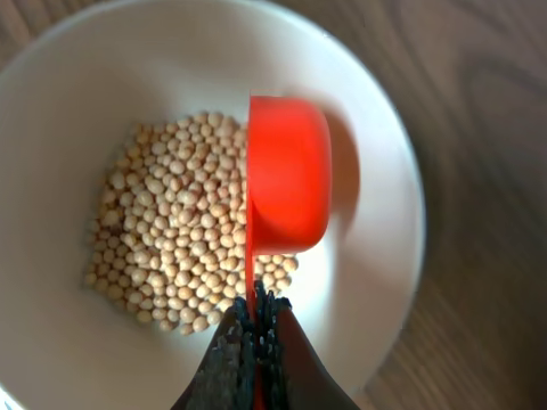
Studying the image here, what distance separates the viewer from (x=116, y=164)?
18.4 cm

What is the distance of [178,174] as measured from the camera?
0.603 ft

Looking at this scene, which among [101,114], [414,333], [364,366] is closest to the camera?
[364,366]

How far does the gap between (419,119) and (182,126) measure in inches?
6.21

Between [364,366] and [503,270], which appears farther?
[503,270]

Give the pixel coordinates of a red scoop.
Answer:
(286, 171)

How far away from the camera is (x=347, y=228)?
0.17m

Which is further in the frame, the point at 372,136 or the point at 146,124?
the point at 146,124

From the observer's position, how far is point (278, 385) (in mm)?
62

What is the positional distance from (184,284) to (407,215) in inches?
4.15

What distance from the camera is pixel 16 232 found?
143 millimetres

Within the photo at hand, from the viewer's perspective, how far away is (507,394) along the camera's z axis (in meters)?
0.23

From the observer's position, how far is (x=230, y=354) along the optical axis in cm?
7.3

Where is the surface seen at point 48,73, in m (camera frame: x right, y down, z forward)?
(-0.088, -0.051, 0.137)

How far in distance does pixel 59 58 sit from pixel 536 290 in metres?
0.29

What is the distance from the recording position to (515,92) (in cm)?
26.2

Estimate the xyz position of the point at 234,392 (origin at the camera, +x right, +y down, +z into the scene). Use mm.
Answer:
(-7, 31, 61)

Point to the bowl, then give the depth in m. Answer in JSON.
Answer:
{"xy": [23, 205], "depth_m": 0.147}

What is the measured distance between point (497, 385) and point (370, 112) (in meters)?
0.20

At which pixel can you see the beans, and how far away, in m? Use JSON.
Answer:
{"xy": [177, 246], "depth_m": 0.179}
